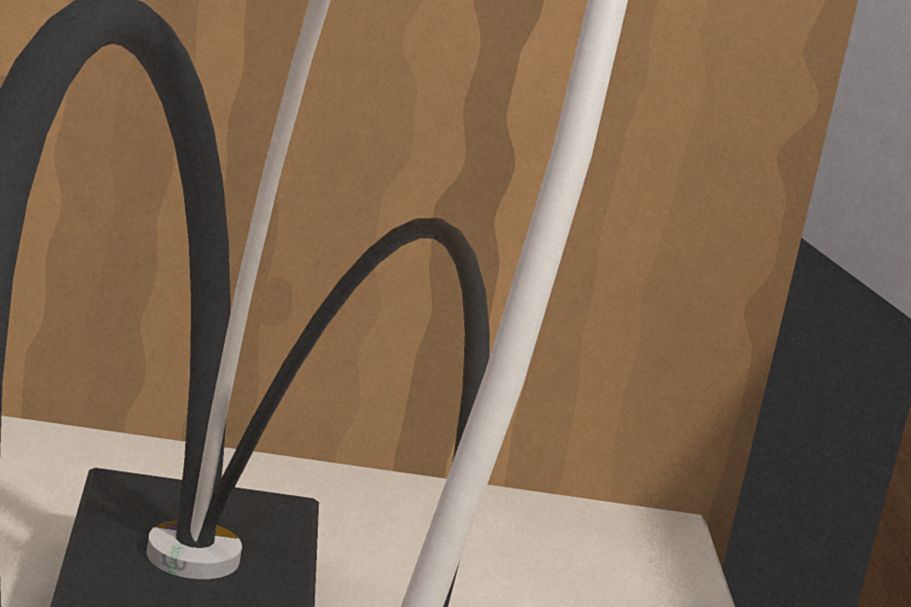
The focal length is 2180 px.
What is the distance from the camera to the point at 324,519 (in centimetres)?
72.1

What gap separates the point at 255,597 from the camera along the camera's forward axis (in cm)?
60.4

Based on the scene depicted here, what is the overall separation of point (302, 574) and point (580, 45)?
1.303 ft

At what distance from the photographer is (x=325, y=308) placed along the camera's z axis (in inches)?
21.53

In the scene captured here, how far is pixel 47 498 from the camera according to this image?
0.700 m

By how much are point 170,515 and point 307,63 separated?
18.0cm

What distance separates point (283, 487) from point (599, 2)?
508 mm

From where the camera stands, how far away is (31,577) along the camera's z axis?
0.649 m

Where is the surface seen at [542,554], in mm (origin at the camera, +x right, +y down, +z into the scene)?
(29, 83, 724)

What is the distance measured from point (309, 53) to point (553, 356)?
0.854 feet

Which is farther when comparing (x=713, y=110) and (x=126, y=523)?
(x=713, y=110)

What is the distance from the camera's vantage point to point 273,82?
0.717 meters

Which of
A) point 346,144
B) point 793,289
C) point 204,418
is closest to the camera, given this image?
point 204,418

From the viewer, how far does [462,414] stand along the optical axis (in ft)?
1.191

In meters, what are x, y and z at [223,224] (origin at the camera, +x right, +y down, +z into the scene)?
(-0.063, -0.022, 0.592)

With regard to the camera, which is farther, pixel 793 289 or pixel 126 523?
pixel 793 289

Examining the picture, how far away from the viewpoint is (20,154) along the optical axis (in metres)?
0.380

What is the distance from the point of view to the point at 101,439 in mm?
749

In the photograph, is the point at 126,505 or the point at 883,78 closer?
the point at 126,505

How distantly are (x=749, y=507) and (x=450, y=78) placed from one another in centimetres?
212.0

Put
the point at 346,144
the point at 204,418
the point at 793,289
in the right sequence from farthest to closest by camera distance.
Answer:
the point at 793,289 > the point at 346,144 > the point at 204,418

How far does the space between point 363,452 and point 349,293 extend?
0.761 feet

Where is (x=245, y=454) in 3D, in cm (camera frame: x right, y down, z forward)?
(-5.7, 4.1, 59.6)
